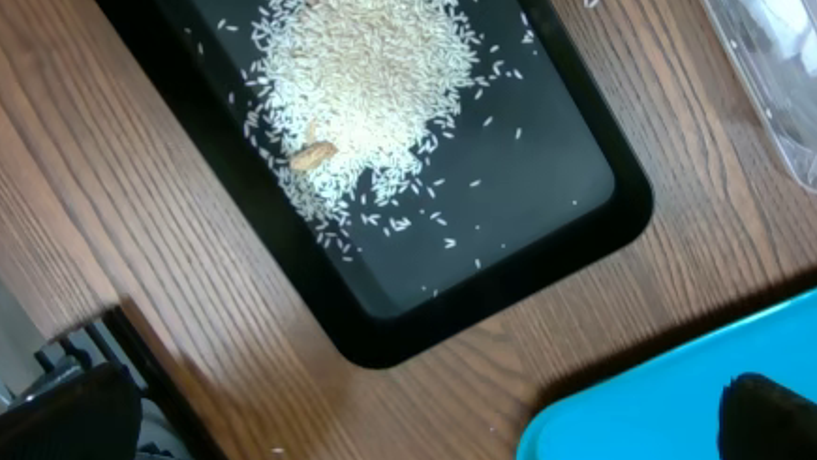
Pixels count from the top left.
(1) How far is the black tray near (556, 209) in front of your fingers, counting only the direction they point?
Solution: 23.5 centimeters in the pointing direction.
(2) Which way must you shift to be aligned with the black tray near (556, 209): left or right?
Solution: Right, no doubt.
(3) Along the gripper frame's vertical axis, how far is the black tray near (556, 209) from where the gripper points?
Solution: You'd move 9.4 centimeters down.
